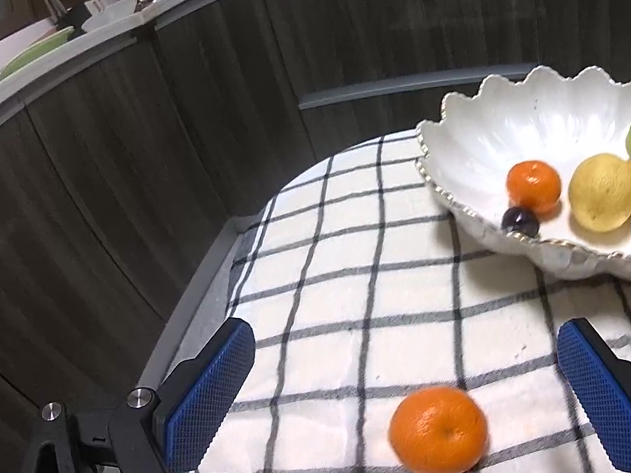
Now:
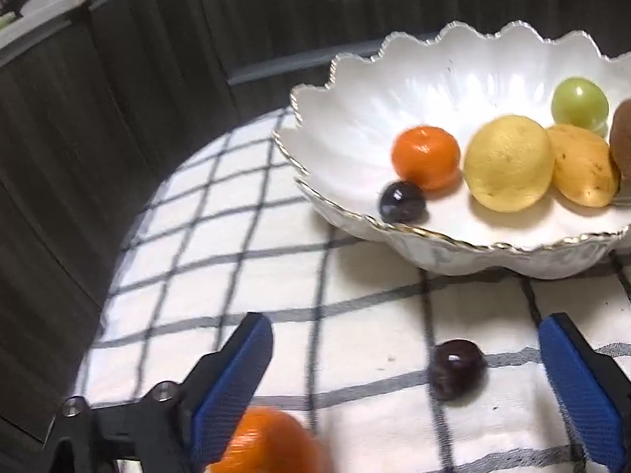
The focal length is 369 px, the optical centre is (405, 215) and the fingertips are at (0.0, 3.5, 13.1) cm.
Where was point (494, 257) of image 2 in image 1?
[608, 263]
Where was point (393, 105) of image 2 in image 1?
[492, 139]
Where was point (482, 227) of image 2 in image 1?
[584, 243]
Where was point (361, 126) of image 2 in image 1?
[469, 157]
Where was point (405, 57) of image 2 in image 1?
[499, 96]
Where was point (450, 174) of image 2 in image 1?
[555, 201]
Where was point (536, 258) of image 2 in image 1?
out of view
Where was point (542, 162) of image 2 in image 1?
[629, 192]
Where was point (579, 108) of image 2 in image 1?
out of view
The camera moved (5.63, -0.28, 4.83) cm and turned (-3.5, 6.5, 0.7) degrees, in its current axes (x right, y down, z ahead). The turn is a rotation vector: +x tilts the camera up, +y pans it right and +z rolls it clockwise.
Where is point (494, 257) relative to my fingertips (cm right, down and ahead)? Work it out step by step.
Match in image 1: (608, 263)
Lens distortion: too large to triangulate
Depth by eye ≈ 14.7 cm
Right of the camera = (x − centre x) × depth / focal length = (494 − 405) × 14.7 / 369 = 3.5 cm
Down from the camera = (y − centre y) × depth / focal length = (257 − 215) × 14.7 / 369 = 1.7 cm
Offset = (right, down, depth) − fingertips = (3.5, 1.7, 14.7) − (0.0, 3.5, 13.1) = (3.5, -1.8, 1.6) cm
Would closing now pinch that exact spot? no
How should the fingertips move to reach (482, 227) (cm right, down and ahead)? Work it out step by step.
Match in image 1: (584, 243)
Lens distortion: too large to triangulate
Depth by eye ≈ 21.9 cm
Right of the camera = (x − centre x) × depth / focal length = (482 − 405) × 21.9 / 369 = 4.6 cm
Down from the camera = (y − centre y) × depth / focal length = (227 − 215) × 21.9 / 369 = 0.7 cm
Offset = (right, down, depth) − fingertips = (4.6, 0.7, 21.9) − (0.0, 3.5, 13.1) = (4.6, -2.8, 8.8) cm
Would closing now pinch that exact spot? no
